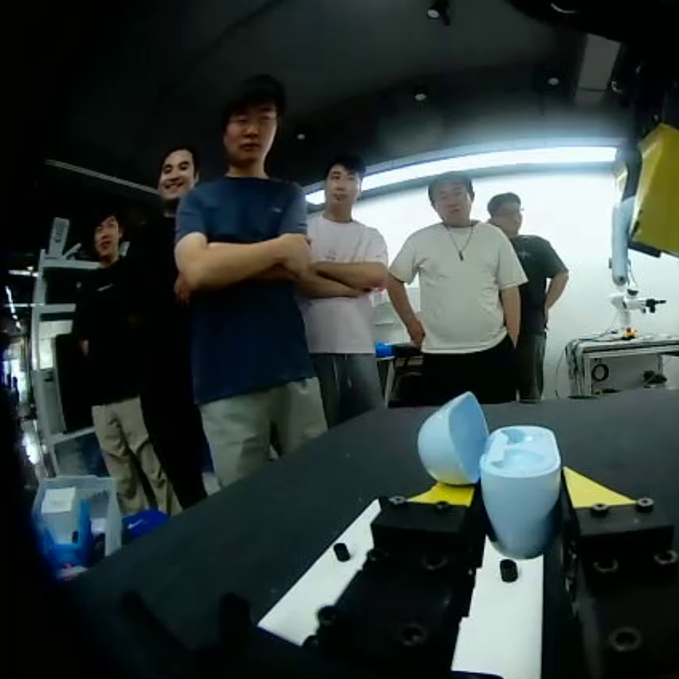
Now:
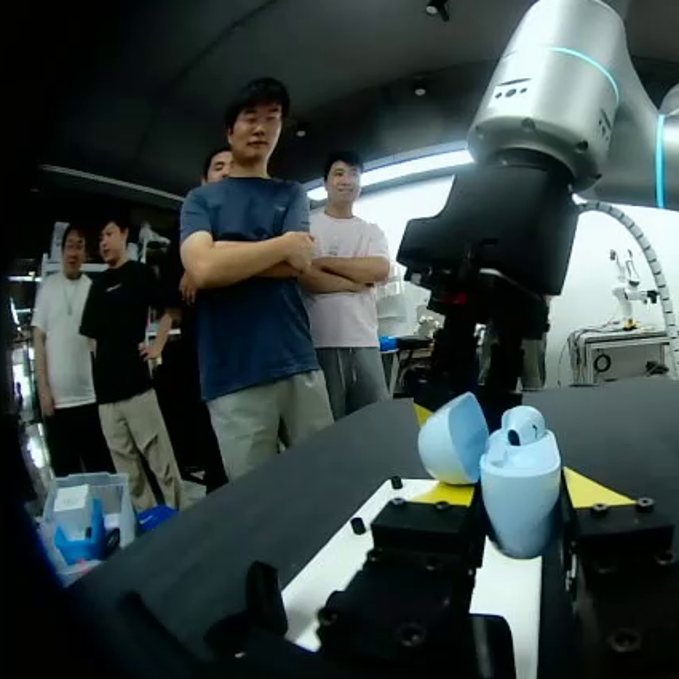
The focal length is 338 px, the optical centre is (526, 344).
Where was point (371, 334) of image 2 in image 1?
[367, 341]
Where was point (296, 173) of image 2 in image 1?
[295, 175]
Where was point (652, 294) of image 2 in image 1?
[651, 303]
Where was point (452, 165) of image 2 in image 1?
[452, 171]
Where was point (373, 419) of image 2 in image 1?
[368, 426]
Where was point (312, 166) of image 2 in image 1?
[312, 170]
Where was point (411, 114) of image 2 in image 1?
[411, 119]
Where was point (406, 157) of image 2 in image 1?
[406, 162]
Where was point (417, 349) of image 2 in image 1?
[413, 356]
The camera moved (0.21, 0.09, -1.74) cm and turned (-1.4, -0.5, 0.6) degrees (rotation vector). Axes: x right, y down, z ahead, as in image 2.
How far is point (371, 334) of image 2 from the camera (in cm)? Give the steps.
In image 1: (367, 341)
Lens distortion: too large to triangulate
Depth by eye ~ 128.0 cm
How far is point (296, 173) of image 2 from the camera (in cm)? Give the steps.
In image 1: (295, 175)
Lens distortion: too large to triangulate
Depth by eye ~ 288.3 cm
